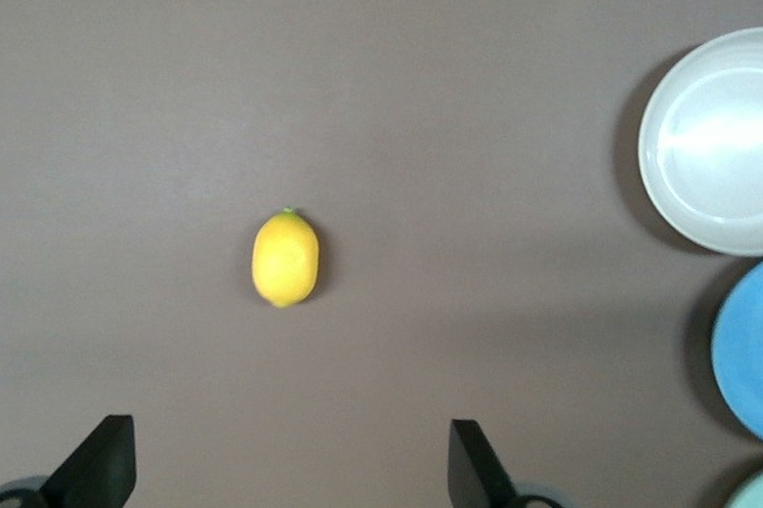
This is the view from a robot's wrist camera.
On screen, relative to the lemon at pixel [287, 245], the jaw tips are lower.
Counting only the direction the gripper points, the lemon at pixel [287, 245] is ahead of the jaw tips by 32.8 cm.
